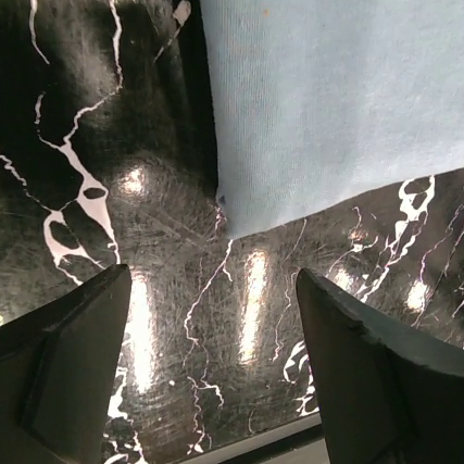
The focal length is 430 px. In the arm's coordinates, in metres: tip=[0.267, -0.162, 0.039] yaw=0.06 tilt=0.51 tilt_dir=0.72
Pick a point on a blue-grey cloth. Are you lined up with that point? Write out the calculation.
Blue-grey cloth: at (365, 74)
Spot straight below the gripper: (184, 234)
Offset right in the picture ≈ 0.055 m
Offset up in the picture ≈ 0.065 m
Picture right, in the arm's axes = (cos(yaw), sin(yaw)) = (cos(0.06), sin(0.06)) = (0.998, 0.060)
Picture up, in the arm's axes = (-sin(yaw), cos(yaw)) = (-0.060, 0.998)
Move = offset right × picture right + offset up × picture up = 0.055 × (0.998, 0.060) + 0.065 × (-0.060, 0.998) = (0.051, 0.068) m
Goal = tip + move = (0.267, -0.162) + (0.051, 0.068) = (0.318, -0.094) m
Distance to move = √(0.051² + 0.068²) = 0.085 m
Lined up (within 0.02 m)? 0.085 ≥ 0.02, so no
